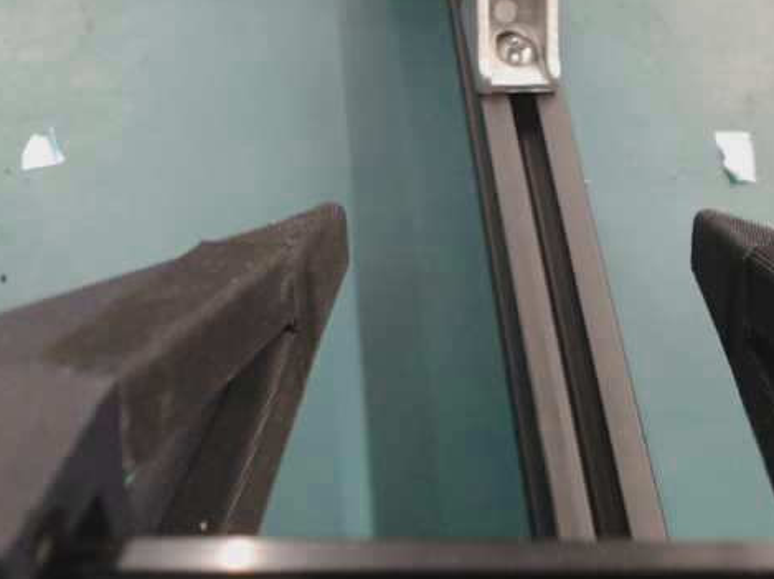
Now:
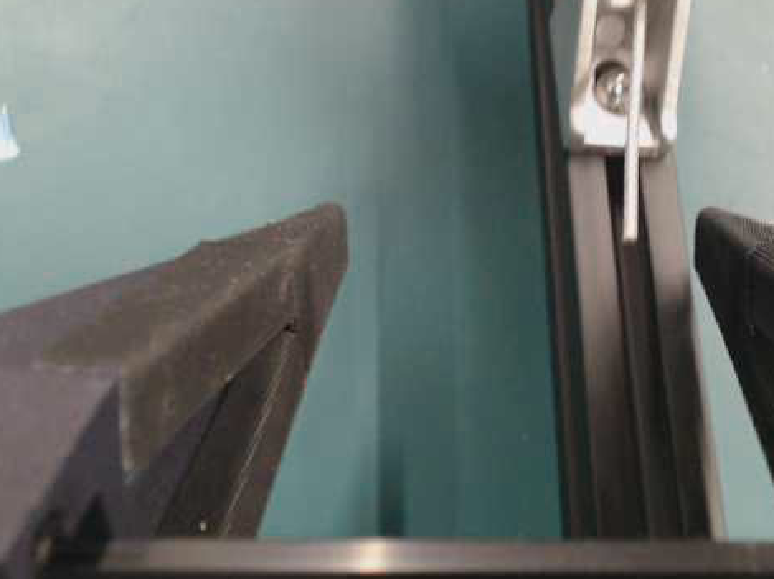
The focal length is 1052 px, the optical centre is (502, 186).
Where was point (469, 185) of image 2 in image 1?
[417, 157]
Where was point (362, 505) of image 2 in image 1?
[351, 382]
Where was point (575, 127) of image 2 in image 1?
[483, 74]
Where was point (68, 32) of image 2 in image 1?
[95, 75]
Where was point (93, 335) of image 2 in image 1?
on the gripper
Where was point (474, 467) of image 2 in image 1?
[438, 351]
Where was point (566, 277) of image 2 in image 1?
[488, 182]
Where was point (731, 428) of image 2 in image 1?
[644, 313]
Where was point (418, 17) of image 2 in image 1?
[367, 45]
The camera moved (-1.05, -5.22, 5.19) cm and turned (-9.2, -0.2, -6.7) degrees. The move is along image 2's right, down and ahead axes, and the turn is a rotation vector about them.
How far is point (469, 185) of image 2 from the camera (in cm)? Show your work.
Match in image 1: (417, 157)
Lens distortion: small
With the camera's turn undone = (417, 157) rotated by (9.2, 0.2, 6.7) degrees = (433, -24)
Parallax in y = -24 - 185 = -209 px
Pixels from centre = -24 - 186 = -210 px
Depth = (focal length × move down - pixels from centre × move ahead) / parallax = (1052 × (-5.22) - (-210) × 5.19) / (-209) = (-5491.44 - (-1089.9)) / (-209) = -4401.54 / (-209) = 21.1 cm
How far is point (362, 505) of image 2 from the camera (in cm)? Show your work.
Match in image 1: (351, 382)
Lens distortion: small
With the camera's turn undone = (351, 382) rotated by (9.2, 0.2, 6.7) degrees = (345, 193)
Parallax in y = 193 - 505 = -312 px
Pixels from centre = 193 - 186 = 7 px
Depth = (focal length × move down - pixels from centre × move ahead) / parallax = (1052 × (-5.22) - 7 × 5.19) / (-312) = (-5491.44 - 36.33) / (-312) = -5527.77 / (-312) = 17.7 cm
